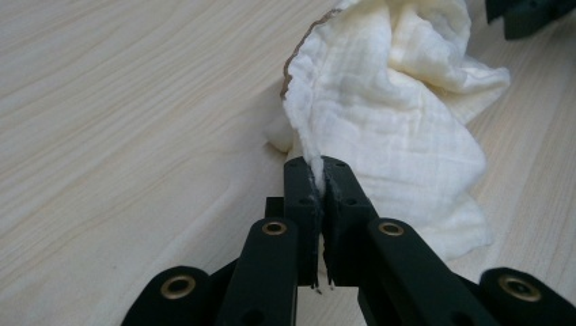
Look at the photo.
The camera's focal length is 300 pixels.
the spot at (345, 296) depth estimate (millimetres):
129
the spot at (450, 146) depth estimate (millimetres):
123
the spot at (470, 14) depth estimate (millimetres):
241
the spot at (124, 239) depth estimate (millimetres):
135
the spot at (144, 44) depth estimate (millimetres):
199
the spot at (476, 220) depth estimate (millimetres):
126
